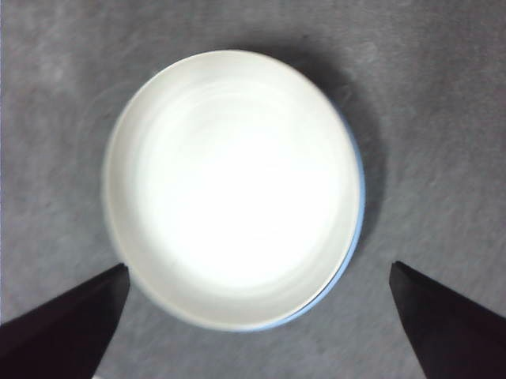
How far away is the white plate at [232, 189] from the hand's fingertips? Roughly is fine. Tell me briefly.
Distance is 17 cm.
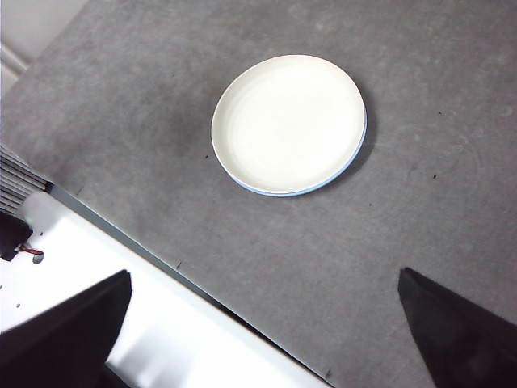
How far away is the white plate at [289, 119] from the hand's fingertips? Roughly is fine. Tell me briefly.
Distance is 40 cm.
